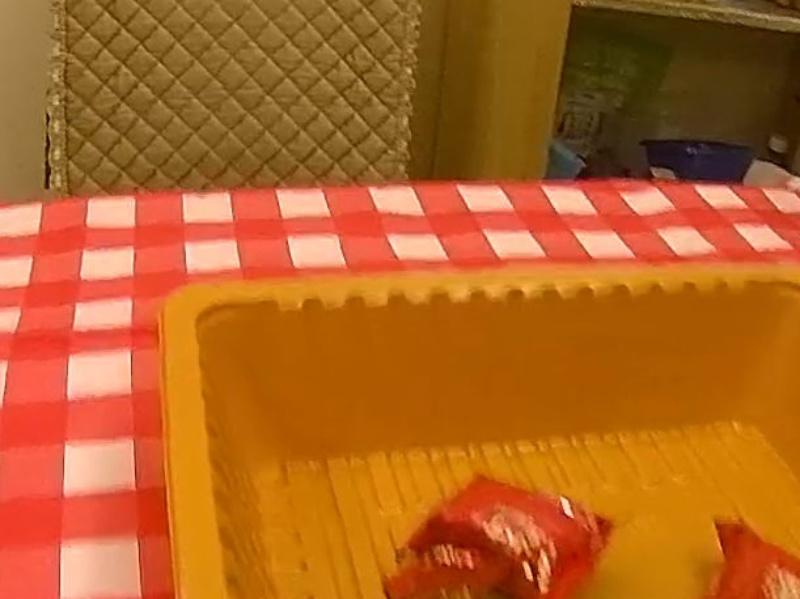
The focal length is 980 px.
[request] What is the maximum extent of the red candy at (519, 542)? [cm]
[reply] 6.3
[request] Distance of the red candy at (519, 542) from the lens? [cm]
[reply] 30.7
[request] What is the distance between the orange plastic tray at (671, 400) and the red candy at (519, 542), measured point to point? [cm]
[reply] 13.1
